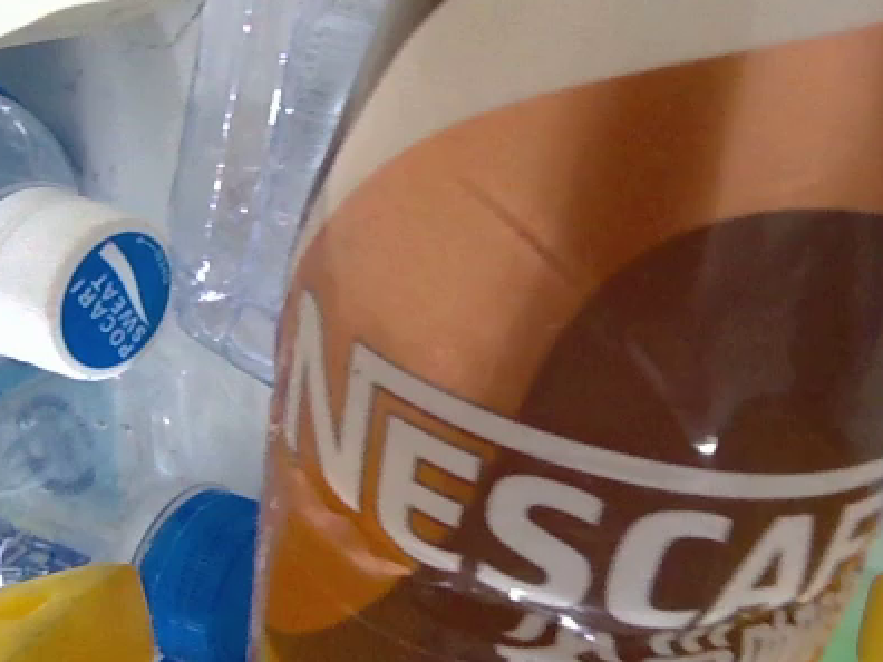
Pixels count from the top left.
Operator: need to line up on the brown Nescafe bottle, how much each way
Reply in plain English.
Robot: The planar move that aligns the end effector with the brown Nescafe bottle is 0.006 m right and 0.046 m up.
